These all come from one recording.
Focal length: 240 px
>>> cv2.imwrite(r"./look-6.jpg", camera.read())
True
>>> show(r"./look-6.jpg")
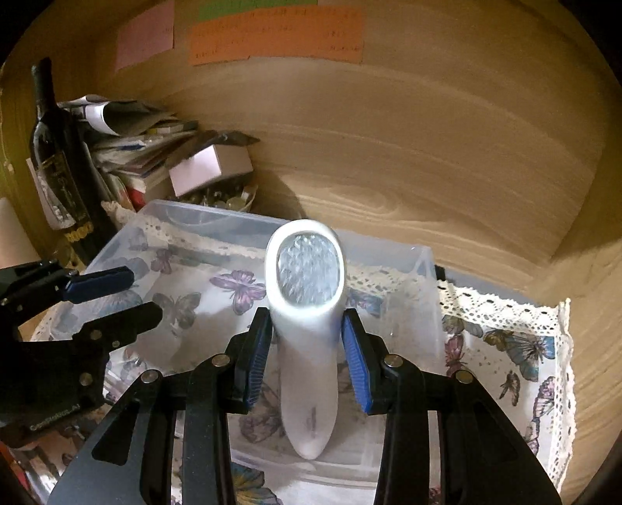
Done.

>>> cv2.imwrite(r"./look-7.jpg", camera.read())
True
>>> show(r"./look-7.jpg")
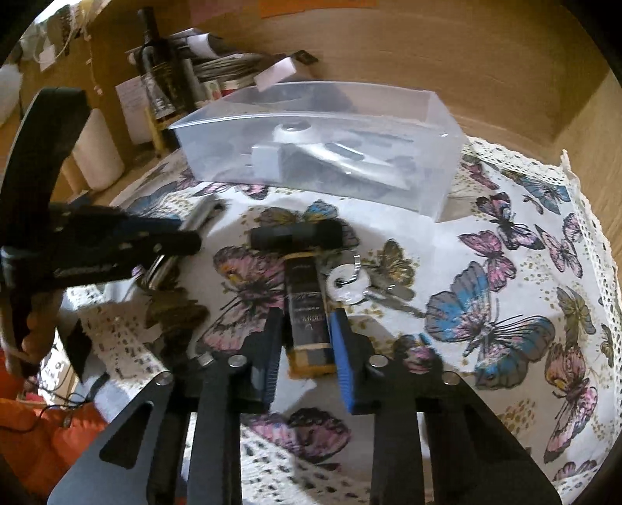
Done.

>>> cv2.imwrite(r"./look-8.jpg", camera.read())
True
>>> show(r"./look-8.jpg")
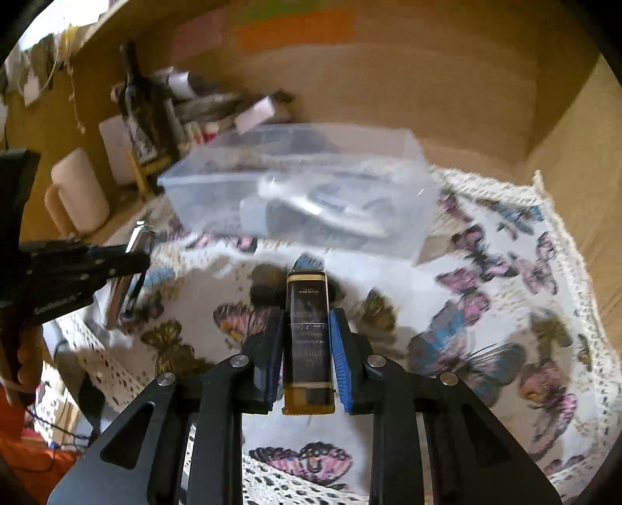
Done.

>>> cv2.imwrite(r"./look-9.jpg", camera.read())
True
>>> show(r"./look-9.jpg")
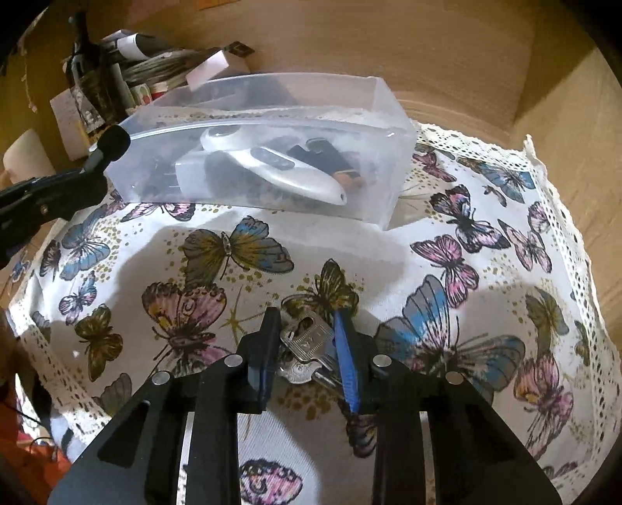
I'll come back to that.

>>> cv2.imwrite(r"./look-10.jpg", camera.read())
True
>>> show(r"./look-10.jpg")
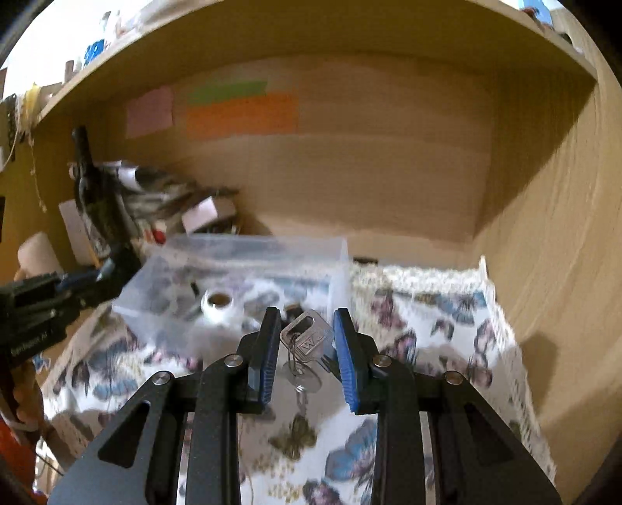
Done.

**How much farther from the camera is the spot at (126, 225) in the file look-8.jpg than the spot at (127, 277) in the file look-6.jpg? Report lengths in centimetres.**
15.8 cm

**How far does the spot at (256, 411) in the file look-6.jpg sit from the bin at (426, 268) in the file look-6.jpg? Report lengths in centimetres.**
approximately 16.0 cm

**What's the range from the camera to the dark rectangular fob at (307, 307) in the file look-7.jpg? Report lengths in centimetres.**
approximately 12.1 cm

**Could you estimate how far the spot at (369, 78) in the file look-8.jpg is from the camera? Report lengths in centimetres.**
approximately 29.2 cm

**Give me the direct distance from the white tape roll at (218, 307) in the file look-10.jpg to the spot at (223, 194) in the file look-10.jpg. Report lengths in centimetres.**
approximately 21.1 cm

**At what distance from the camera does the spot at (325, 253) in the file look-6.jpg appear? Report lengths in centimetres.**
approximately 10.8 cm

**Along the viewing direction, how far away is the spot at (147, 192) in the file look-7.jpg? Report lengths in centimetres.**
approximately 24.6 cm

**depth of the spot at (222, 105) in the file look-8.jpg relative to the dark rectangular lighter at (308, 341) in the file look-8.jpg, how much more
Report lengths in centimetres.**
approximately 20.1 cm

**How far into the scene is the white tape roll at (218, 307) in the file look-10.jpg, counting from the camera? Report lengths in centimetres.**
approximately 25.9 cm

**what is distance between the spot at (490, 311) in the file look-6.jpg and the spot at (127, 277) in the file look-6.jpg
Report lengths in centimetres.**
approximately 33.6 cm

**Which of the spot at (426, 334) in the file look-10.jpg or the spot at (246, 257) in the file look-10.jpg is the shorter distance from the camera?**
the spot at (426, 334) in the file look-10.jpg

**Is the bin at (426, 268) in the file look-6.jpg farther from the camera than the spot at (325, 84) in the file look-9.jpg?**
no

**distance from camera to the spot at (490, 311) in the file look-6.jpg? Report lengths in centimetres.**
approximately 19.9 cm

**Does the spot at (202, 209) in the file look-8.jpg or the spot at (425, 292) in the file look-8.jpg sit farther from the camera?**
the spot at (202, 209) in the file look-8.jpg

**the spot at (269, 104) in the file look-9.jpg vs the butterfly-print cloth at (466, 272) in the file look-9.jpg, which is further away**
the spot at (269, 104) in the file look-9.jpg

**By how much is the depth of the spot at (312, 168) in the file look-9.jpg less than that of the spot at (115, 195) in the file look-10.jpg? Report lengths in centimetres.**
15.4 cm

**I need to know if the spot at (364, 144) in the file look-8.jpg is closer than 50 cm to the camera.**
yes

